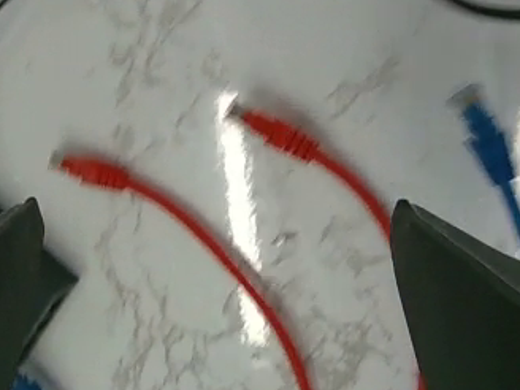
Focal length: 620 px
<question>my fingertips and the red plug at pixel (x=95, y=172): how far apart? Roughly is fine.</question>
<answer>Roughly 0.18 meters.</answer>
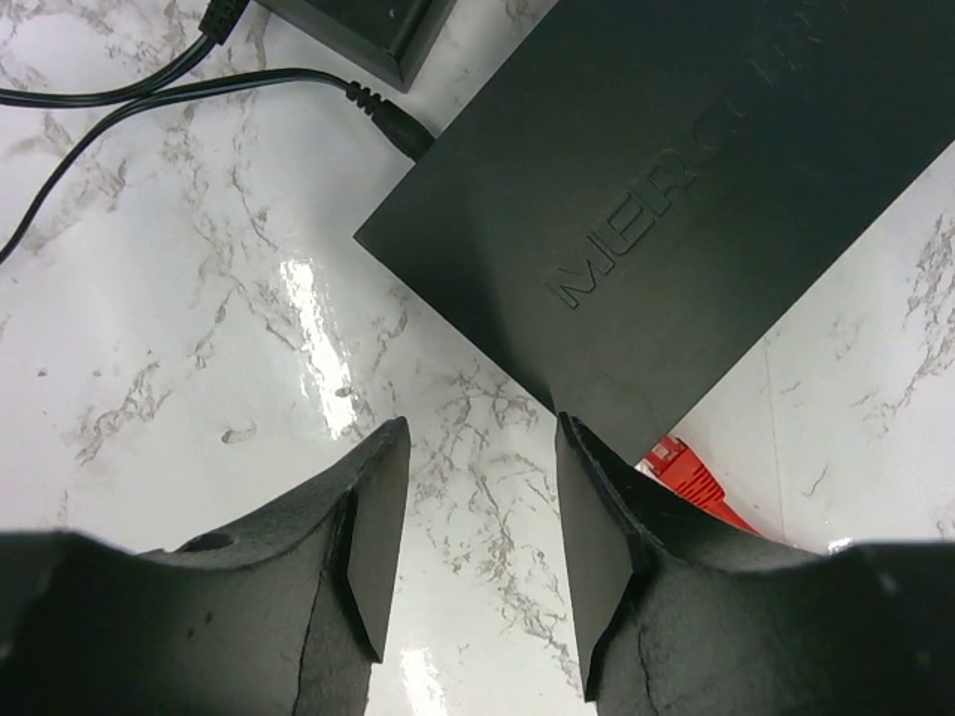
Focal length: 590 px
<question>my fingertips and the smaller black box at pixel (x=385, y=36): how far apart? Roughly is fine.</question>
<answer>Roughly 0.09 meters.</answer>
